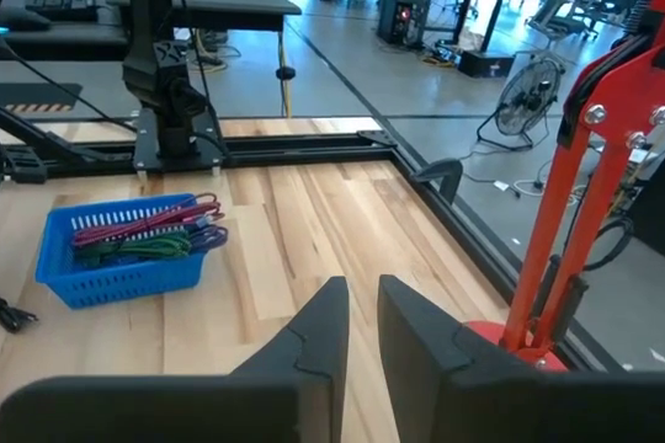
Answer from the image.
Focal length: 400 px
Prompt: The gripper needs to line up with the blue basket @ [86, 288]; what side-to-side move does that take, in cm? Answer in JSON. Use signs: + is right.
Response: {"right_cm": -24.3}

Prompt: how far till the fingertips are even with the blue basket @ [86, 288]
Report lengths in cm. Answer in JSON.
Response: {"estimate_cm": 23.8}

